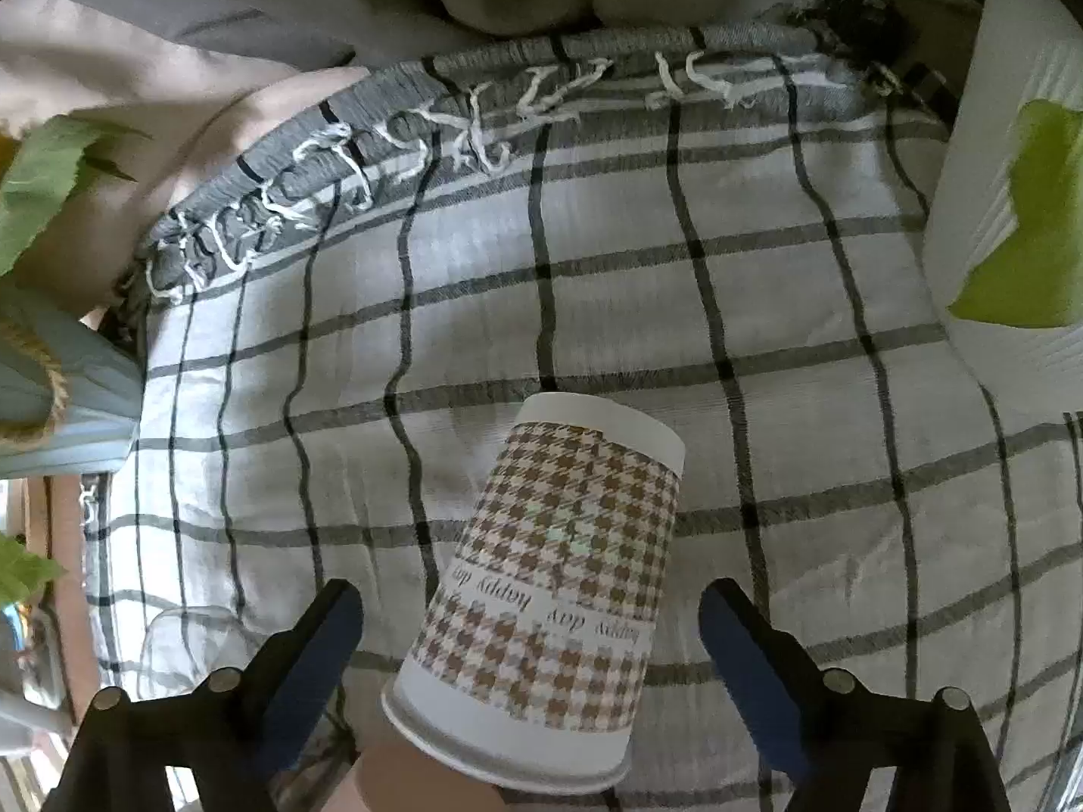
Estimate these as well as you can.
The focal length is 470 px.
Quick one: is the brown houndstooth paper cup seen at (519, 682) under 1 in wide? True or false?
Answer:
false
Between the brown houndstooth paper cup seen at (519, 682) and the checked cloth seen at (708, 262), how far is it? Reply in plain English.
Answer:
The actual distance between the checked cloth seen at (708, 262) and the brown houndstooth paper cup seen at (519, 682) is close to 6.2 in.
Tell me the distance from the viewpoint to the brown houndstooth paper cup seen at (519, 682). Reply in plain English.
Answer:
Relative to the camera, the brown houndstooth paper cup seen at (519, 682) sits at a depth of 3.6 in.
